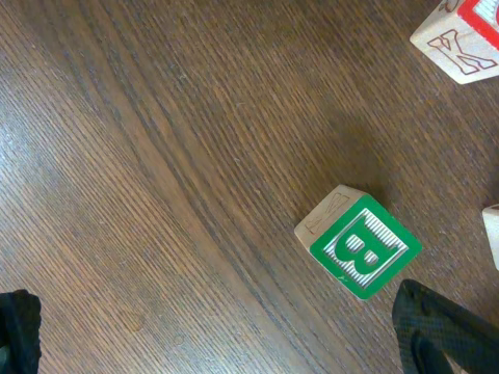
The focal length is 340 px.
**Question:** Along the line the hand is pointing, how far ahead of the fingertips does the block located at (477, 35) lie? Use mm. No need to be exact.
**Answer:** Around 89 millimeters.

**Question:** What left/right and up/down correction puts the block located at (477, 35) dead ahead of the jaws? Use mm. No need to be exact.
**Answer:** Right by 118 millimeters, up by 68 millimeters.

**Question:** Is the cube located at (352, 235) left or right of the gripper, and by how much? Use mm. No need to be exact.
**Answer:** Right by 68 millimeters.

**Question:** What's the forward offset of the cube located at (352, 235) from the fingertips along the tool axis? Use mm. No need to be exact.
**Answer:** Around 61 millimeters.

